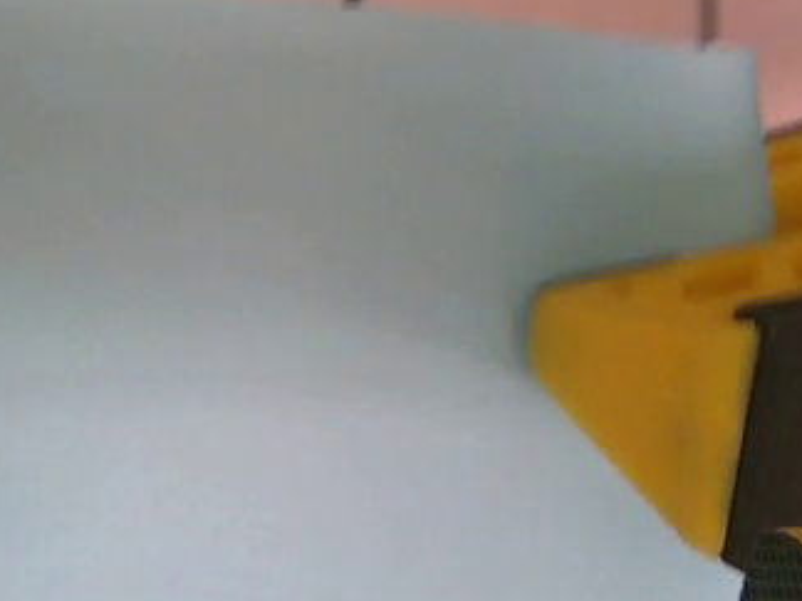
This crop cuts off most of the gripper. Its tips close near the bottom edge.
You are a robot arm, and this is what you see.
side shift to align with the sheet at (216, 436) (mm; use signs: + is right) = -9
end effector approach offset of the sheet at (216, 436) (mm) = 67
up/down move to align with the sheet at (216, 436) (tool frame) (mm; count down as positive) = 38
